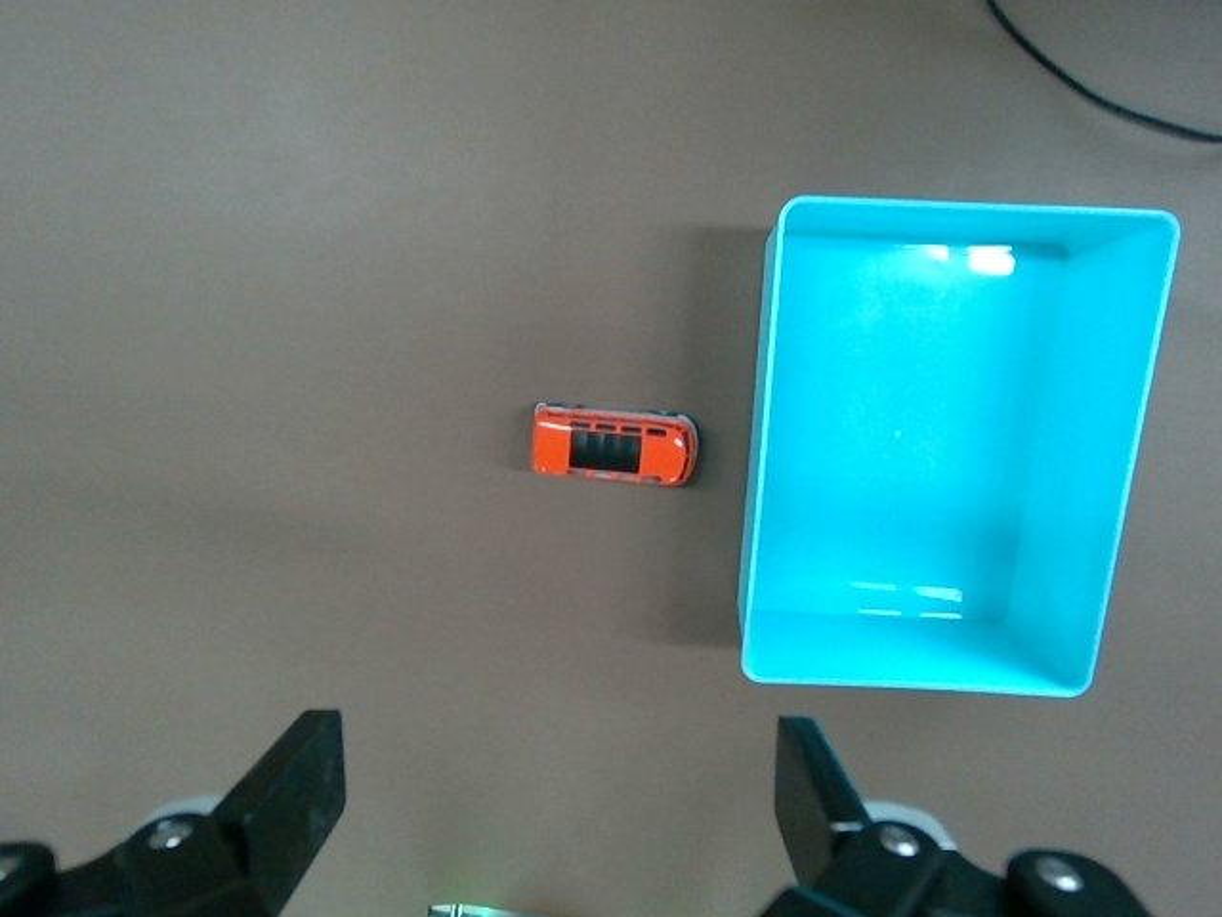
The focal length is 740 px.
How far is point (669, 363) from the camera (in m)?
0.57
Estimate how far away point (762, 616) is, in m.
0.60
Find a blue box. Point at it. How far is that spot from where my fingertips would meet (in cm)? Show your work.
Where the fingertips would meet: pixel (566, 730), depth ≈ 16.4 cm
Blue box: pixel (957, 367), depth ≈ 55.7 cm
Forward = object depth - fingertip depth = 55.7 - 16.4 = 39.3 cm
Right of the fingertips ≈ 27.0 cm
Down from the fingertips ≈ -13.1 cm
Total distance = √(forward² + right² + down²) = √(39.3² + 27.0² + (-13.1)²) = 49.4 cm
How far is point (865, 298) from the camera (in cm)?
55.0
